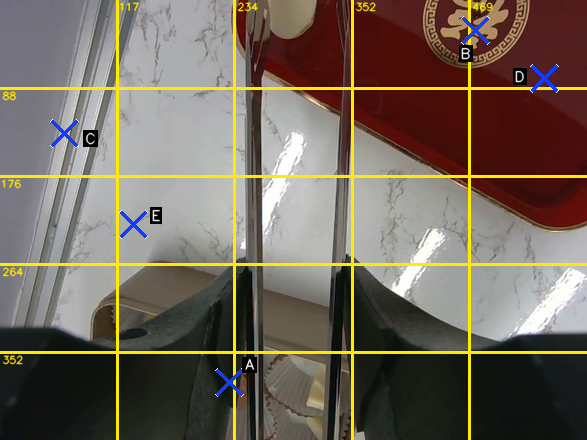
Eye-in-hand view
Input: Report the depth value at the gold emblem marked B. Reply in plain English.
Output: Somewhere near 19.8 cm.
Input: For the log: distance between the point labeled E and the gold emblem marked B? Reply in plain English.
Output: It comes to 25.8 cm.
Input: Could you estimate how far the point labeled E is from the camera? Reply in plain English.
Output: Close to 26.9 cm.
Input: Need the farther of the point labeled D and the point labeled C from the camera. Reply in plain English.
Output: The more distant is the point labeled C.
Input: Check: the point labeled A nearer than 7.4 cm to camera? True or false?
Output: false
